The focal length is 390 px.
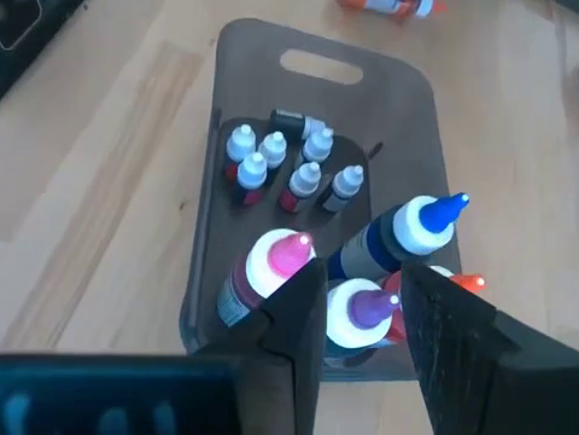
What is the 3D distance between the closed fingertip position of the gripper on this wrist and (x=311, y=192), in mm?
150

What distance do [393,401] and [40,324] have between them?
0.207m

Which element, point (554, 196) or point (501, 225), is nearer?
point (501, 225)

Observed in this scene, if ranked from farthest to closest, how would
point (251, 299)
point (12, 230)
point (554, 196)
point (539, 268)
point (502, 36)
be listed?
point (502, 36), point (554, 196), point (539, 268), point (12, 230), point (251, 299)

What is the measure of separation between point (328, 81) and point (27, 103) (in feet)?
0.634

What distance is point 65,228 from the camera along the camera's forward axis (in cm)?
23.5

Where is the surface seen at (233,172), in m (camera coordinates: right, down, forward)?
(-0.036, -0.029, 0.262)

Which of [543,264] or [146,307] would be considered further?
[543,264]

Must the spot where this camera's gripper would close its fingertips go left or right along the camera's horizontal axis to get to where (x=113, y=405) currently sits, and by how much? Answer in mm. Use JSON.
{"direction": "left", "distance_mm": 36}

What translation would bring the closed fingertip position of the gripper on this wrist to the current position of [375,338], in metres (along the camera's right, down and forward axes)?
(0.015, 0.031, 0.052)

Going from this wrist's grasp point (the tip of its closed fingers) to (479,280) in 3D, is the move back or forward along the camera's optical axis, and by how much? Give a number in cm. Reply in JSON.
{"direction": "forward", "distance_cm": 3.8}

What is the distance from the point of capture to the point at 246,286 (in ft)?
0.586

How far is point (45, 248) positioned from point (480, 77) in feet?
1.411

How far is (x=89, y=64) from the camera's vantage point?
288 mm

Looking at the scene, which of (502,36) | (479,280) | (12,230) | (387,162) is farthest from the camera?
(502,36)

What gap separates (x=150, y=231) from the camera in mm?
249

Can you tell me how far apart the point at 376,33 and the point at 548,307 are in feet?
1.001

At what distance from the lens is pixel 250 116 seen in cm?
30.2

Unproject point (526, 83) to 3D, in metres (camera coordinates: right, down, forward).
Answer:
(0.279, -0.157, 0.442)

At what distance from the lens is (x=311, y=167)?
242 mm

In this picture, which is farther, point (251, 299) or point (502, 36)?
point (502, 36)

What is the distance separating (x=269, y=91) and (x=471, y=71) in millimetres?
263

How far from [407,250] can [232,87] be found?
6.45 inches

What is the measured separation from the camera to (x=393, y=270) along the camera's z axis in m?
0.206

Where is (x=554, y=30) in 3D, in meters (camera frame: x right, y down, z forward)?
(0.365, -0.258, 0.513)

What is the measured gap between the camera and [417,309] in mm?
88

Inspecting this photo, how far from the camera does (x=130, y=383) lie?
0.037 meters
